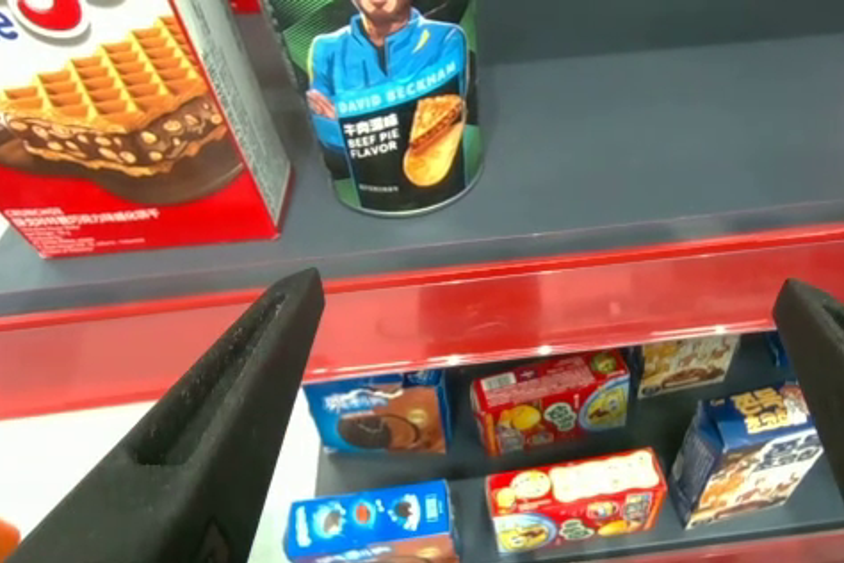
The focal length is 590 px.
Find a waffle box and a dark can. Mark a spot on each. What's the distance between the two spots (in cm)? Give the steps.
Waffle box: pixel (104, 130), depth ~ 18.9 cm
Dark can: pixel (381, 52), depth ~ 18.8 cm
Gap in the image plane ~ 9.5 cm
Depth gap = 18.9 - 18.8 = 0.1 cm
Straight-line distance = sqrt(gap in the image plane**2 + depth gap**2) = sqrt(9.5**2 + 0.1**2) = 9.5 cm
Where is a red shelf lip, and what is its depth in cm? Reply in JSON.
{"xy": [764, 558], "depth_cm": 55.8}
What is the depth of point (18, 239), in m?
0.23
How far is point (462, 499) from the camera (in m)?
0.57
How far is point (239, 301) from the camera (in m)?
0.22
